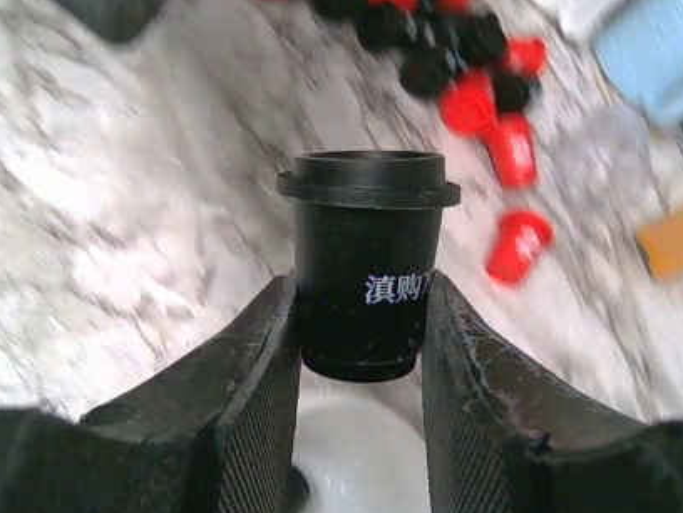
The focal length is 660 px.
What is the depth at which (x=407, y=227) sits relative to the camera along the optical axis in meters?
0.12

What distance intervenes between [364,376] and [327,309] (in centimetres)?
1.5

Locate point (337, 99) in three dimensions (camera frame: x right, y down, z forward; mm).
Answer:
(-2, -99, 409)

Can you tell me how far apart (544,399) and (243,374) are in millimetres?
39

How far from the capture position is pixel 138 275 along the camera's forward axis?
1.026 feet

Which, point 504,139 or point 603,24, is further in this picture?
point 603,24

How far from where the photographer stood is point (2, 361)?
276 millimetres

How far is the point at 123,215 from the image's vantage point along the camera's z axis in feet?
1.05

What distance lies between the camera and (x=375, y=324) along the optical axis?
0.410ft

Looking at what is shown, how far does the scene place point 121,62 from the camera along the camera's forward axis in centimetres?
35.2

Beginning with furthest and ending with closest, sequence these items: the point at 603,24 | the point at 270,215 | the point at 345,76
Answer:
1. the point at 603,24
2. the point at 345,76
3. the point at 270,215

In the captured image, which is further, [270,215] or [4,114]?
[270,215]

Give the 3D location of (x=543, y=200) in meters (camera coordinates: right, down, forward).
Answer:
(0.143, -0.040, 0.458)

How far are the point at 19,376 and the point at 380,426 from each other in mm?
149

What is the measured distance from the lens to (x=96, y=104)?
33.6 cm

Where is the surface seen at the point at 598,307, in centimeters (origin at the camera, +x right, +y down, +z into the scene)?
(17.5, 3.5, 44.1)

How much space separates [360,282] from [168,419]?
55 millimetres

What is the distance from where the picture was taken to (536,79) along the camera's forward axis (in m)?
0.47

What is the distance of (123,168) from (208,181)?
0.141ft

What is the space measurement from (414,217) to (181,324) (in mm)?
215

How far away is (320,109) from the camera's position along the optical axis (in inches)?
15.72

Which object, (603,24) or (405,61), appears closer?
(405,61)

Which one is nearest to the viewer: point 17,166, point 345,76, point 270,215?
point 17,166
